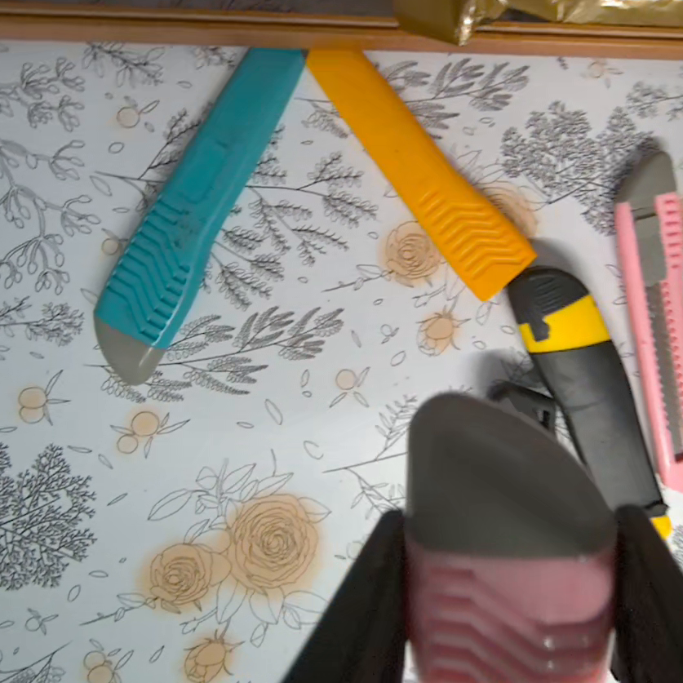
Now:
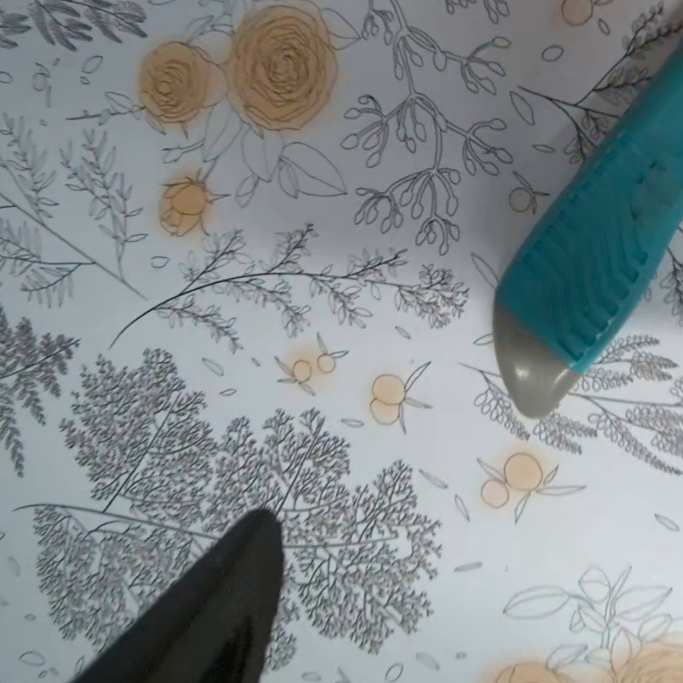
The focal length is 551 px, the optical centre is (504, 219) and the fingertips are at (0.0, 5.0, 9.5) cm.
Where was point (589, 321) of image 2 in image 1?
[158, 315]
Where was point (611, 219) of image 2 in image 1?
[159, 249]
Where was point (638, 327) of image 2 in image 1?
[205, 311]
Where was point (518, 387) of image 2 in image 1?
[122, 369]
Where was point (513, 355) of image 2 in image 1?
[114, 349]
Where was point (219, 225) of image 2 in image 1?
out of view
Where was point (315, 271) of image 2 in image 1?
out of view
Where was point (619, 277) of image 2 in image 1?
[173, 283]
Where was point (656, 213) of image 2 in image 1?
[189, 240]
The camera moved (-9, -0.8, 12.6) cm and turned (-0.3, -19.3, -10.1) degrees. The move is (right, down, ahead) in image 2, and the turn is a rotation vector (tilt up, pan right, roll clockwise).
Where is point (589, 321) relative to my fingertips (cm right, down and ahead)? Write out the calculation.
In image 1: (158, 315)
Lens distortion: small
With the camera's turn undone = (158, 315) rotated by (0.3, 19.3, 10.1) degrees = (369, 261)
Disparity in x = 369 - 589 = -220 px
Pixels from centre = 369 - 504 = -135 px
Depth = (focal length × move right - pixels from centre × move ahead) / disparity = (551 × (-9) - (-135) × 12.6) / (-220) = (-4959 - (-1701)) / (-220) = -3258 / (-220) = 14.8 cm
Right of the camera = (x - centre x) × depth / focal length = (589 - 504) × 14.8 / 551 = 2.3 cm
Down from the camera = (y - centre y) × depth / focal length = (321 - 219) × 14.8 / 551 = 2.7 cm
Offset = (right, down, depth) - fingertips = (2.3, 2.7, 14.8) - (0.0, 5.0, 9.5) = (2.3, -2.3, 5.3) cm
Between the fingers? no
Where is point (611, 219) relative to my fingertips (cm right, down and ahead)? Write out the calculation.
In image 1: (159, 249)
Lens distortion: small
With the camera's turn undone = (159, 249) rotated by (0.3, 19.3, 10.1) degrees = (379, 204)
Disparity in x = 379 - 611 = -232 px
Pixels from centre = 379 - 504 = -125 px
Depth = (focal length × move right - pixels from centre × move ahead) / disparity = (551 × (-9) - (-125) × 12.6) / (-232) = (-4959 - (-1575)) / (-232) = -3384 / (-232) = 14.6 cm
Right of the camera = (x - centre x) × depth / focal length = (611 - 504) × 14.6 / 551 = 2.8 cm
Down from the camera = (y - centre y) × depth / focal length = (219 - 219) × 14.6 / 551 = 0.0 cm
Offset = (right, down, depth) - fingertips = (2.8, 0.0, 14.6) - (0.0, 5.0, 9.5) = (2.8, -5.0, 5.1) cm
Between the fingers? no
